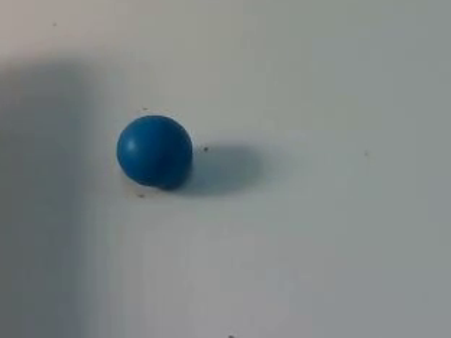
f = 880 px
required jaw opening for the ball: 43 millimetres
